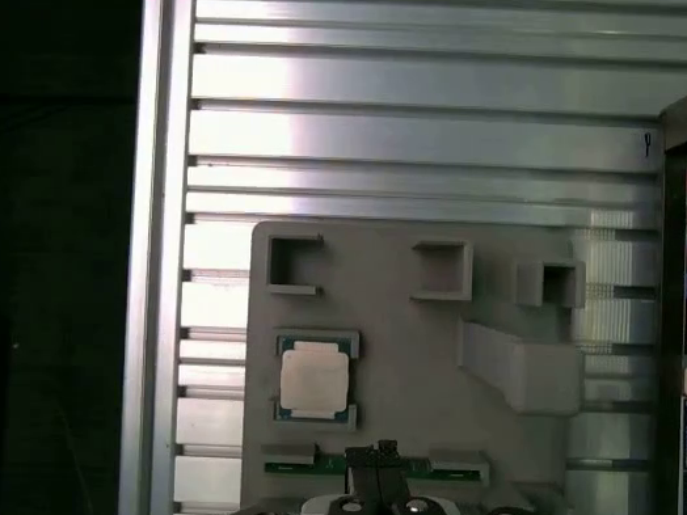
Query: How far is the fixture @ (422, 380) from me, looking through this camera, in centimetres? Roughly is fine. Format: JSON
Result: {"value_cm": 35}
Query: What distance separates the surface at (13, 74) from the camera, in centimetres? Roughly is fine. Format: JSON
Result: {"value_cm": 121}
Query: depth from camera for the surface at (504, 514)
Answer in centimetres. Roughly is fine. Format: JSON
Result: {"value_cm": 11}
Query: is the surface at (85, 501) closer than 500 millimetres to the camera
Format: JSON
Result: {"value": false}
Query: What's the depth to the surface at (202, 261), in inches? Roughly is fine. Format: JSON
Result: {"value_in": 14}
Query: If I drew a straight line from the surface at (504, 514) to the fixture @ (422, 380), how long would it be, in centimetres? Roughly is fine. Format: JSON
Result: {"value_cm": 24}
